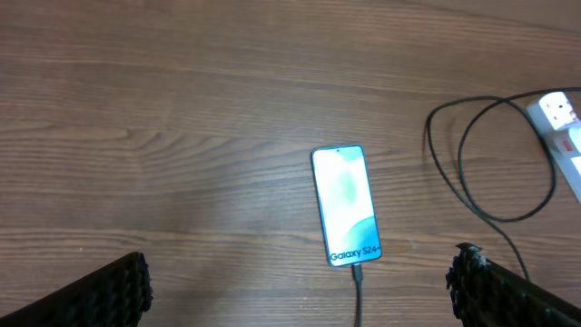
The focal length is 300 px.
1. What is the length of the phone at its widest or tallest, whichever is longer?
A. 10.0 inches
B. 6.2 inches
B
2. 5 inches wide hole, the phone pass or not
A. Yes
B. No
A
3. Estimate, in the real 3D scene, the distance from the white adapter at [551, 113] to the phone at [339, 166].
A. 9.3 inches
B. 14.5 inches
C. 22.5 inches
B
